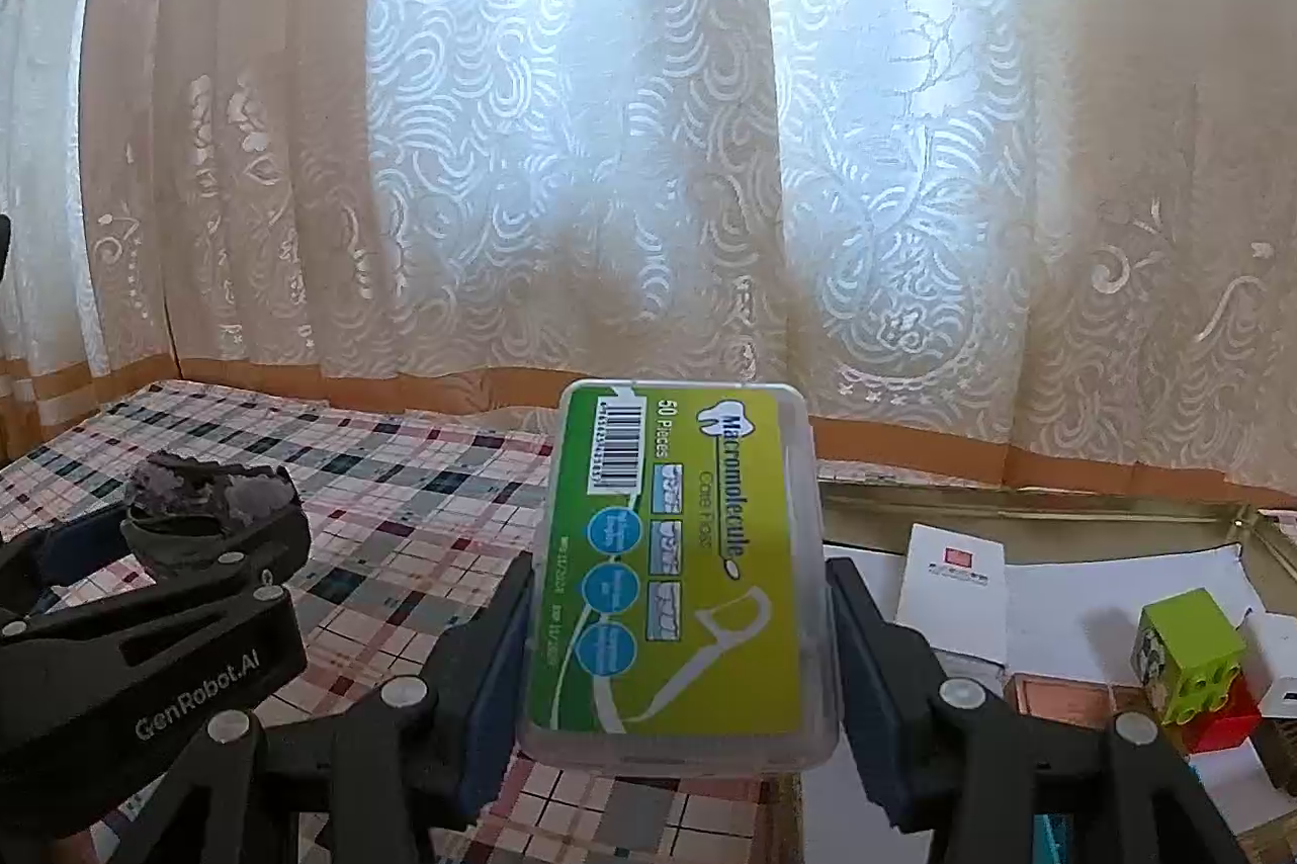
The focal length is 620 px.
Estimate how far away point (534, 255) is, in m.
0.403
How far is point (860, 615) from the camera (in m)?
0.093
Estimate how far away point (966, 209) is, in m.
0.302
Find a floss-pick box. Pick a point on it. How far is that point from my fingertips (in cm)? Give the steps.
Where the fingertips would meet: at (683, 582), depth ~ 12.9 cm
Floss-pick box: at (683, 572), depth ~ 10.0 cm
Forward = object depth - fingertip depth = 10.0 - 12.9 = -2.9 cm
Right of the fingertips ~ 0.0 cm
Down from the fingertips ~ -1.0 cm
Straight-line distance = sqrt(forward**2 + right**2 + down**2) = sqrt((-2.9)**2 + 0.0**2 + (-1.0)**2) = 3.1 cm
